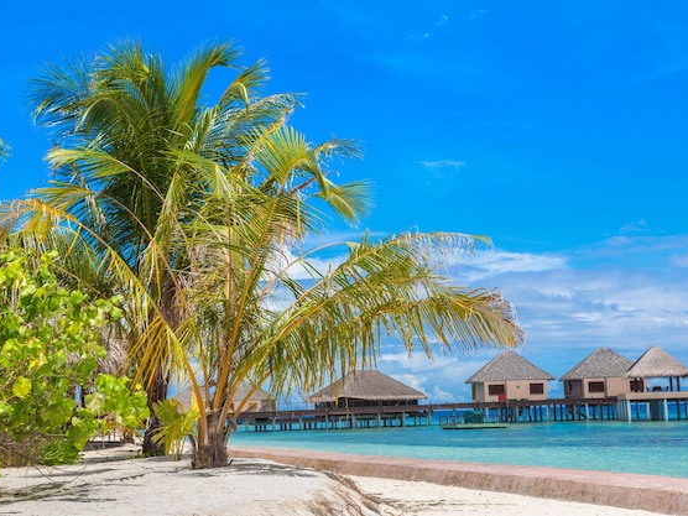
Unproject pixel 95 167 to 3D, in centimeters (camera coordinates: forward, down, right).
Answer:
(1146, -117, -320)

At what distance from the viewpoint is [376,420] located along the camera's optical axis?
57.3m

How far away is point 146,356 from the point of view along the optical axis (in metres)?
9.26

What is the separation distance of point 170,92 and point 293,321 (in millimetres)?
5087

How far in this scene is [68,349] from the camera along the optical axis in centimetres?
681

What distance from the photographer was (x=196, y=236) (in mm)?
10108

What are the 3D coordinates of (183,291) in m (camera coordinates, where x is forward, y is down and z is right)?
(9.75, 0.37, -1.76)

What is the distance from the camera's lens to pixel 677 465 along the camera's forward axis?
20948 mm

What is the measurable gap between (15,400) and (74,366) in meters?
0.52

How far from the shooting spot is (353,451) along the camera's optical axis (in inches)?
1099

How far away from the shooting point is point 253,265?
9357mm

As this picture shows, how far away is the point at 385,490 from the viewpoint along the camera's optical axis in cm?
990

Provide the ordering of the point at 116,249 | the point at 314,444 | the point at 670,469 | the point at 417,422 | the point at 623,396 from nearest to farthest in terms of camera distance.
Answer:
the point at 116,249, the point at 670,469, the point at 314,444, the point at 623,396, the point at 417,422

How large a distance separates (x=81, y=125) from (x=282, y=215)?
4847 mm

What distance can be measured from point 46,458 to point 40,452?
2.60 metres

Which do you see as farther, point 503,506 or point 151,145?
point 151,145

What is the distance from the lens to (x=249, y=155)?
12.5 meters

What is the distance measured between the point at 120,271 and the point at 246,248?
4.64 feet

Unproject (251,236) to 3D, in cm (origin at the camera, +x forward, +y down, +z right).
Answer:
(937, -22, -98)

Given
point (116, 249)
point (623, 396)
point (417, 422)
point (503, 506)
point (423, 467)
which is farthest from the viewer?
point (417, 422)

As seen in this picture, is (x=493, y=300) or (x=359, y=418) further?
(x=359, y=418)

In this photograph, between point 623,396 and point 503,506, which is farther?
point 623,396

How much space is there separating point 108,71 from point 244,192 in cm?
378
